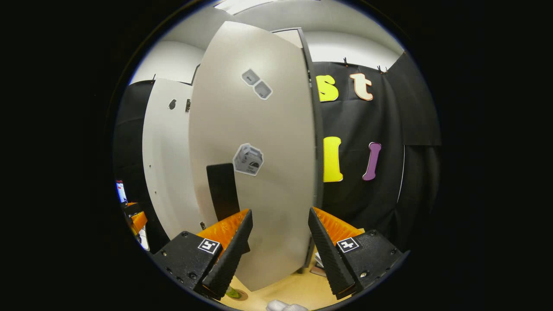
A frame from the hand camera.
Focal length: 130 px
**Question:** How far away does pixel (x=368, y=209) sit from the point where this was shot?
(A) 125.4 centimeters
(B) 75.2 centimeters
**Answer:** B

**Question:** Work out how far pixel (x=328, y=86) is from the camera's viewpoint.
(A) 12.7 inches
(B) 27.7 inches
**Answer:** B

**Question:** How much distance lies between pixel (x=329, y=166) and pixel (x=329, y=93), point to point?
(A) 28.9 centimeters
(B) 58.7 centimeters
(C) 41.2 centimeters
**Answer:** B

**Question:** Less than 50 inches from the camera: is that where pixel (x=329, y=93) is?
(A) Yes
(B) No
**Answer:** A

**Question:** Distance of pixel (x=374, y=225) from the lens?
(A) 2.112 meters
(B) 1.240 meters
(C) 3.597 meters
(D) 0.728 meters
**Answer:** D

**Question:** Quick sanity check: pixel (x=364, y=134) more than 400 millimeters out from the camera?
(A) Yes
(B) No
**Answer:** A

